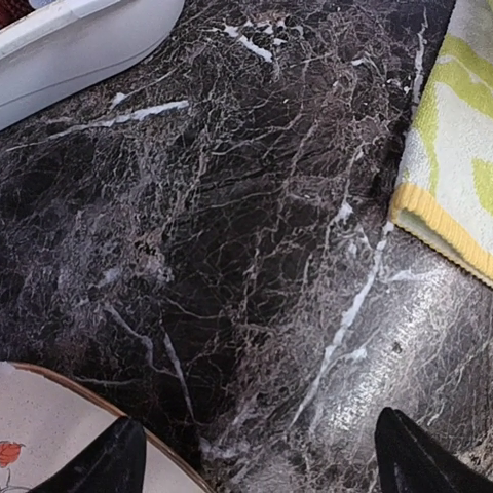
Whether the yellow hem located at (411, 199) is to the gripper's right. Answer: yes
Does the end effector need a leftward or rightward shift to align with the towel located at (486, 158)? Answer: right
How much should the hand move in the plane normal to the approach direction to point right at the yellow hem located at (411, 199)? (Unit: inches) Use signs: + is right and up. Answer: 2.8, 1.8
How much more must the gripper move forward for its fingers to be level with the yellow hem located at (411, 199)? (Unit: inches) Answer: 3.4
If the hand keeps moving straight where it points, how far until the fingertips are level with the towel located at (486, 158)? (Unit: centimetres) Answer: 11.4
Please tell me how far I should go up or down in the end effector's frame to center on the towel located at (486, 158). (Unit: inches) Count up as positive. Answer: 2.6
